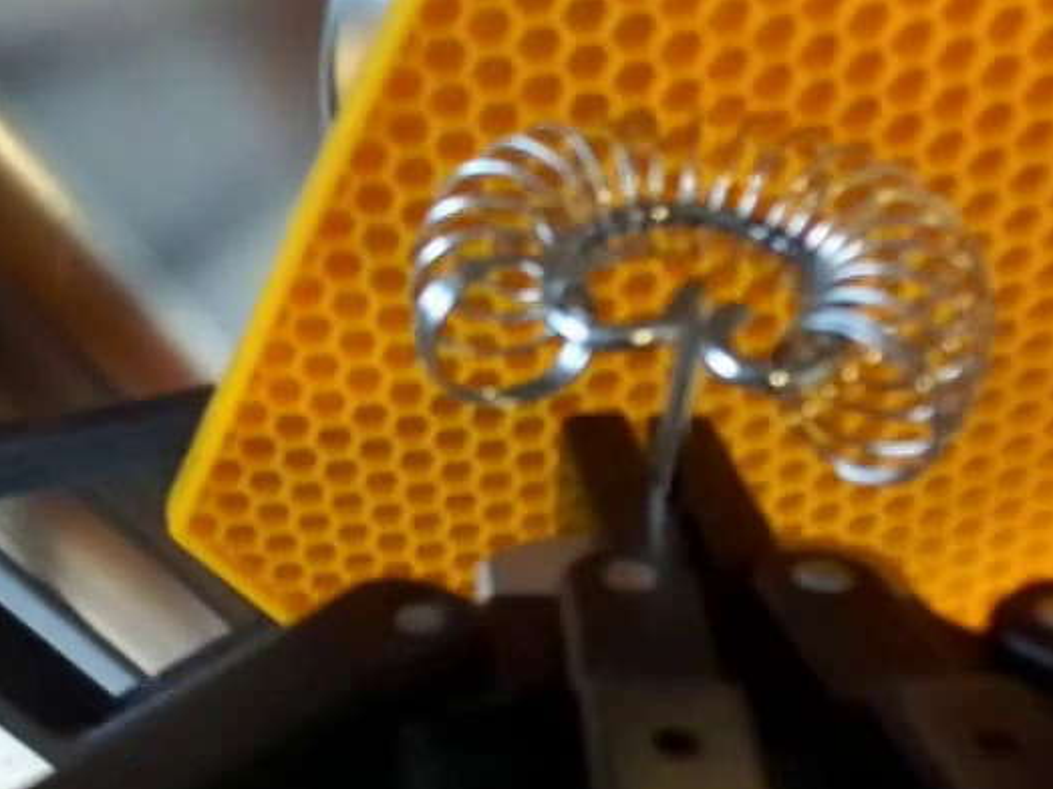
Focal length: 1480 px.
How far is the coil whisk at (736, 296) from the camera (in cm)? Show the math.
Physical size: about 6.6 cm
Opposite edges: (414, 252), (990, 332)
Size in the image = sqrt((990 - 414)^2 + (332 - 252)^2) = 582 px
Depth = focal length * physical size / size in the image = 1480 * 6.6 / 582 = 16.8 cm
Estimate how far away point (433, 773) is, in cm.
12.1
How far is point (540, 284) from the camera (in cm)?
16.8
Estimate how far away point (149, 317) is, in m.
0.267
